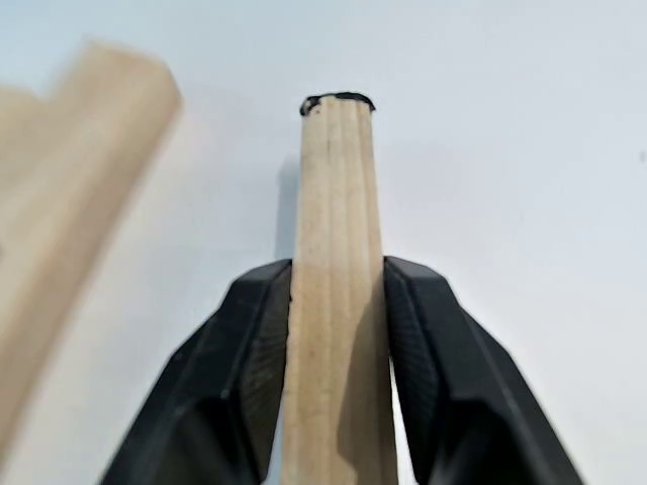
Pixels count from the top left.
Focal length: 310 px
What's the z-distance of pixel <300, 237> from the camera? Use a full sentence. In this image, the depth of pixel <300, 237> is roughly 97 mm.
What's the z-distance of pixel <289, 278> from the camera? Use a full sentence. In this image, the depth of pixel <289, 278> is roughly 89 mm.
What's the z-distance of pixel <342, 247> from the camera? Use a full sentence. In this image, the depth of pixel <342, 247> is roughly 95 mm.
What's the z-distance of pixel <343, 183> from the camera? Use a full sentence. In this image, the depth of pixel <343, 183> is roughly 106 mm.
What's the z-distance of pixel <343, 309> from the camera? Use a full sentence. In this image, the depth of pixel <343, 309> is roughly 86 mm.
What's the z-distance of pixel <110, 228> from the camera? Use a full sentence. In this image, the depth of pixel <110, 228> is roughly 118 mm.
